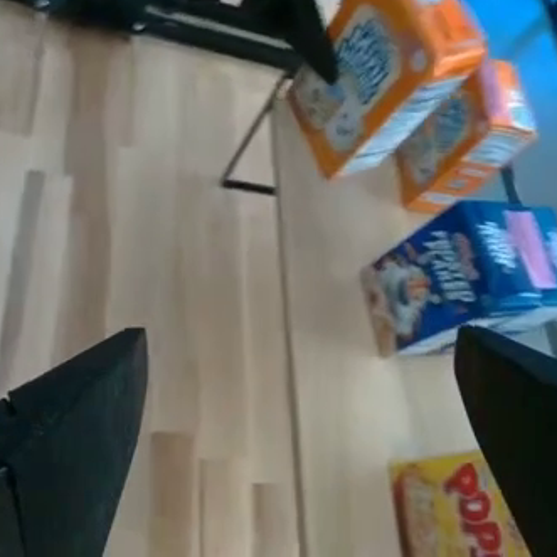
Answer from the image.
<question>How much farther forward along the approach axis is the orange cereal box at (456, 522) than the fingertips?</question>
<answer>0.15 metres</answer>
<question>Which way should you move, and how far in each direction, so you point directly at the orange cereal box at (456, 522)?</question>
<answer>0.11 metres right, 0.20 metres down</answer>
